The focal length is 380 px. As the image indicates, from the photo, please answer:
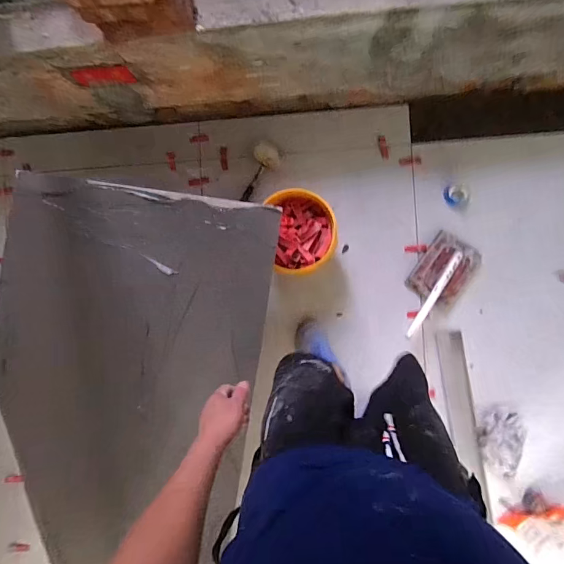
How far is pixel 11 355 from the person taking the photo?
1.042 meters

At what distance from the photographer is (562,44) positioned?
0.990 metres

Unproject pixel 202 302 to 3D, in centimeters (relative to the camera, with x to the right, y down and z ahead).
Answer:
(-20.8, 5.3, 101.1)

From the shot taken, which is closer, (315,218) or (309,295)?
(315,218)

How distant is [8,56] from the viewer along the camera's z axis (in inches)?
37.39

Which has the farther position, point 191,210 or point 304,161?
point 304,161

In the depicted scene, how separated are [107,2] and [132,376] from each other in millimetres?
861

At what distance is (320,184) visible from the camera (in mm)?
1384

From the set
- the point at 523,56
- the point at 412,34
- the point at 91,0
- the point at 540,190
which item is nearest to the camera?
the point at 91,0

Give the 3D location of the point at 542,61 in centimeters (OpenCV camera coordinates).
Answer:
(72.9, -61.6, 105.4)

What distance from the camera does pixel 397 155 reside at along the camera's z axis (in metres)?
1.316

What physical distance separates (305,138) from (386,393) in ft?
3.047

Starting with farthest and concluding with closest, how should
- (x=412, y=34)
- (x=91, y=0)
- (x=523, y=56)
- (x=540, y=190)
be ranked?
(x=540, y=190) → (x=523, y=56) → (x=412, y=34) → (x=91, y=0)

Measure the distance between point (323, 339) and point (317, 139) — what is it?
2.342 feet

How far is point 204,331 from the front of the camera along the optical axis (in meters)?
1.005

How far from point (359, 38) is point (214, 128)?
60.9 centimetres

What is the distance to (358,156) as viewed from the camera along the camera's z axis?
1.359 m

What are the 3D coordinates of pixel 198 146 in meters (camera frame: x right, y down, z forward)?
(-0.299, -0.490, 1.375)

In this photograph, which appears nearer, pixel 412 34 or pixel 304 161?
pixel 412 34

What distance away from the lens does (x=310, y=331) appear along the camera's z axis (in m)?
1.361

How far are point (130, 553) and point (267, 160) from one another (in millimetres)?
1184

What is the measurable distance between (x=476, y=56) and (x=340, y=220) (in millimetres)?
626

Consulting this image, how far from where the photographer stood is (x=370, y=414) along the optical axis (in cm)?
81.0
